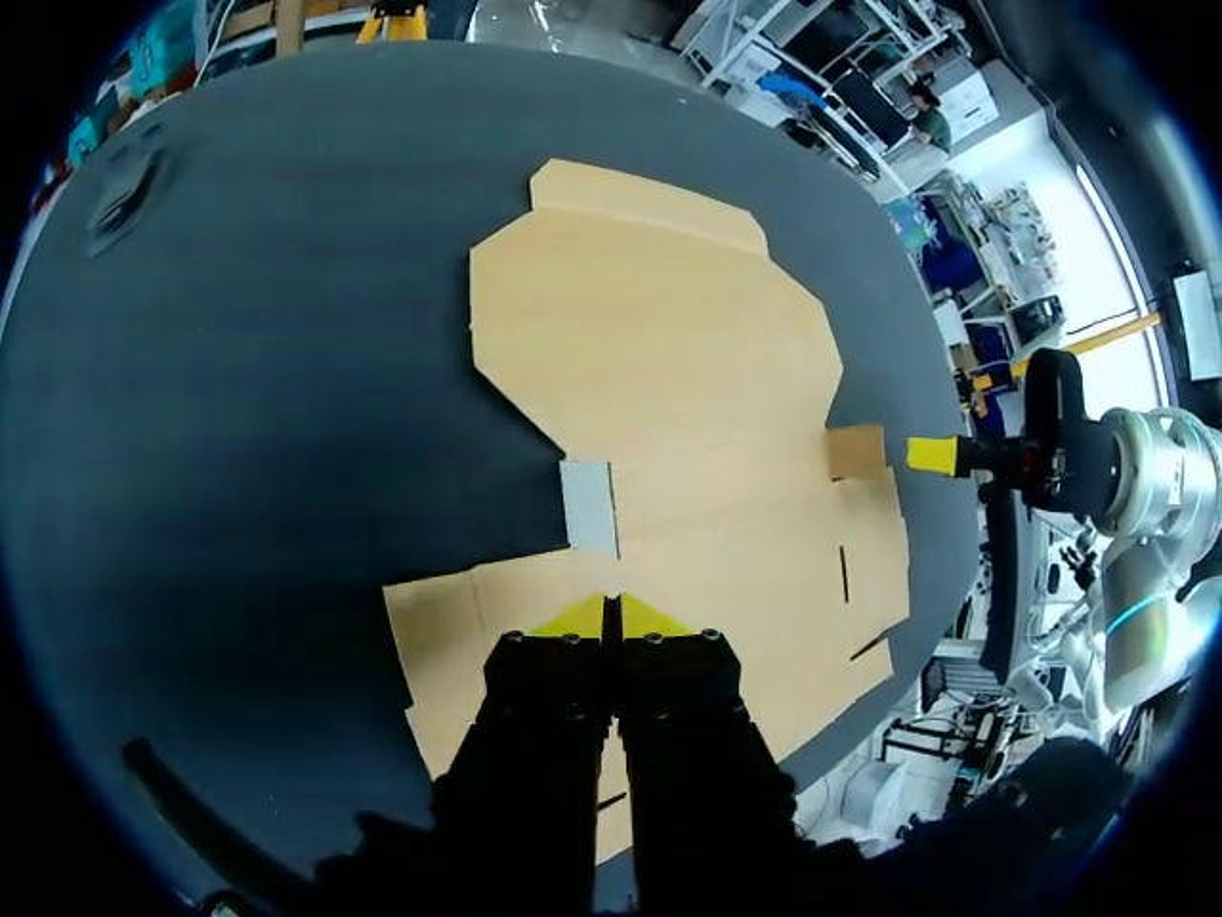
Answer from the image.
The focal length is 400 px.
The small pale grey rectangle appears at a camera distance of 17cm.
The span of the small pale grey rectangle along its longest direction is 4cm.
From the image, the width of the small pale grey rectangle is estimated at 2cm.
